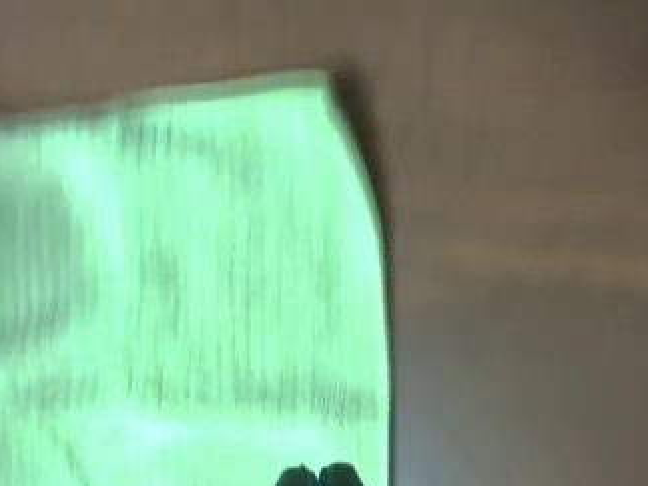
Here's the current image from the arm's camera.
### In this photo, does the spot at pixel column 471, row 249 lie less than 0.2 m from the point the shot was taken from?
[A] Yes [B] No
B

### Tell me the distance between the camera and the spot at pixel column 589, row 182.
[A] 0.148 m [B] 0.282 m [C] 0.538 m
B

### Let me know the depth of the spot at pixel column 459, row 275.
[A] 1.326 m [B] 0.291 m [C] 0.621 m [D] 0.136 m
B

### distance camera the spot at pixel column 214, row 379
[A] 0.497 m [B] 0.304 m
B

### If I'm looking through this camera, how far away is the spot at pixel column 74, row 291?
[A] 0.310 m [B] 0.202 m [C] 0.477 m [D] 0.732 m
A

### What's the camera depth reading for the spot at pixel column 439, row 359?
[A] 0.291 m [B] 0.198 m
A

